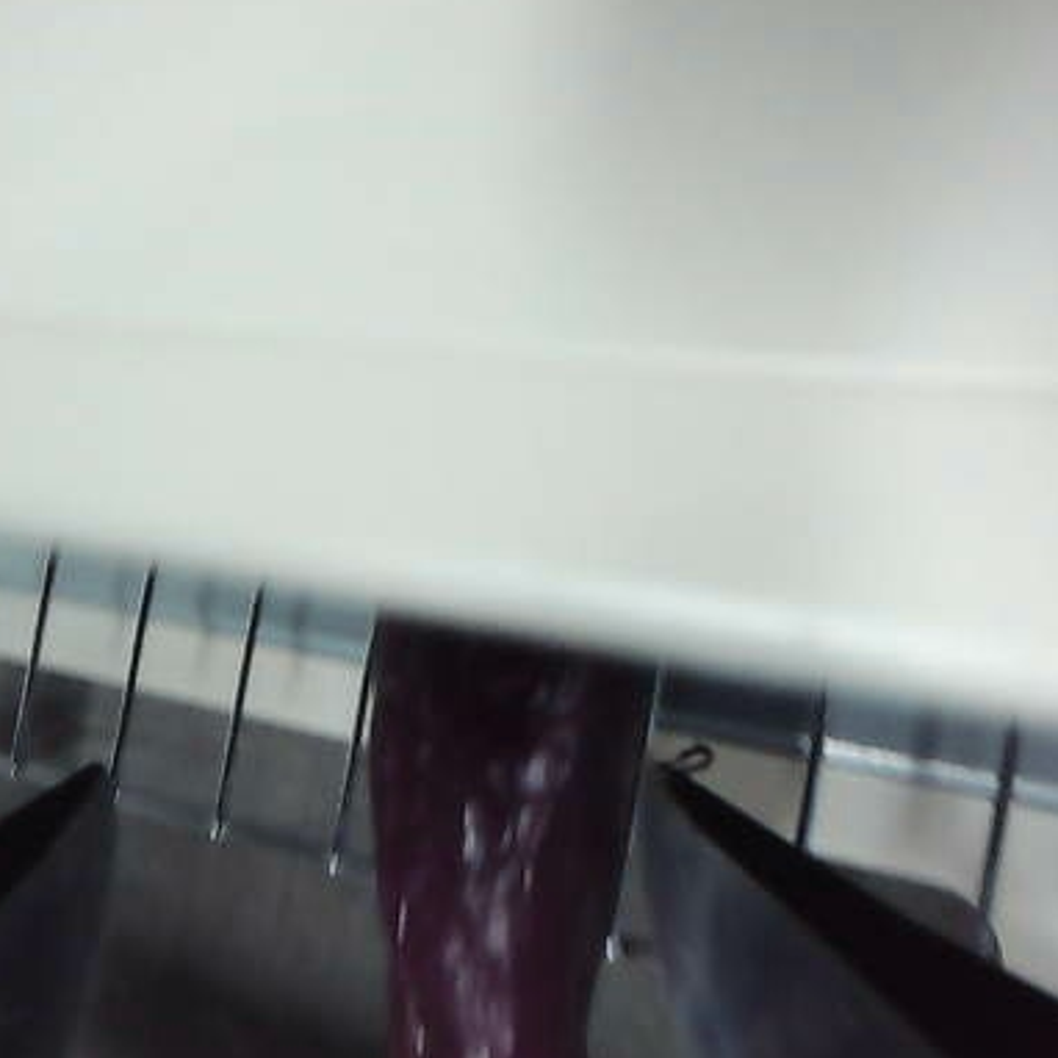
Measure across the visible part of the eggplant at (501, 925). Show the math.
True size ≈ 2.8 cm
Edges: (380, 905), (601, 942)
Size in pixels = √((601 − 380)² + (942 − 905)²) = 224 px
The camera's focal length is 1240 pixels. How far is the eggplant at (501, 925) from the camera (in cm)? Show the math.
Depth = focal length × true size / size in pixels = 1240 × 2.8 / 224 = 15.5 cm
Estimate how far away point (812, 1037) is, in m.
0.10
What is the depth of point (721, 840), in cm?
11.3
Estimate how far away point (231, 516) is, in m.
0.06
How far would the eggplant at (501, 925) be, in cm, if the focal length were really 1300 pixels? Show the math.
Depth = focal length × true size / size in pixels = 1300 × 2.8 / 224 = 16.2 cm
